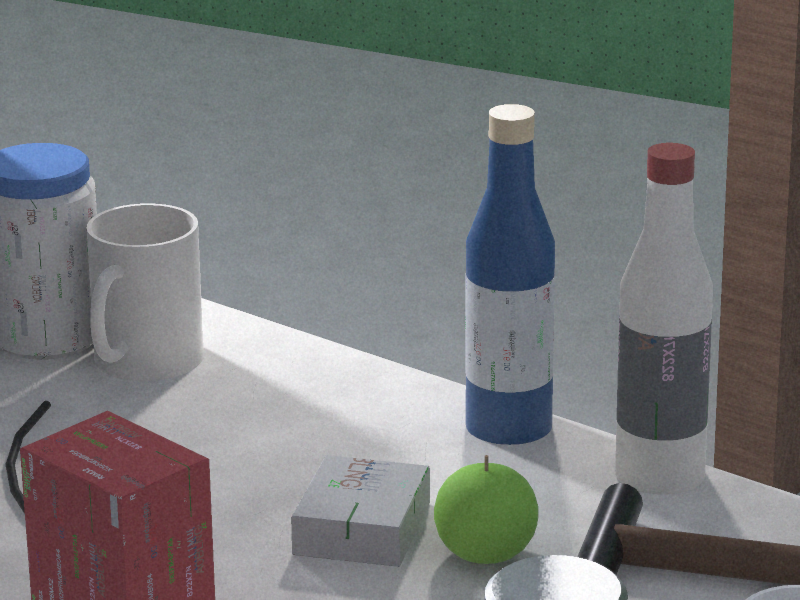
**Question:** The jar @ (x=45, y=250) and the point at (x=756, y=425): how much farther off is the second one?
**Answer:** 1.69 m

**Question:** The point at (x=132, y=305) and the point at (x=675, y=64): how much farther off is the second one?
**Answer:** 3.18 m

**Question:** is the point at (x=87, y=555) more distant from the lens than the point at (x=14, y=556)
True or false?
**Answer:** false

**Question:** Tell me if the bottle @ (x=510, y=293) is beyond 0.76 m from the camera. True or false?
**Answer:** true

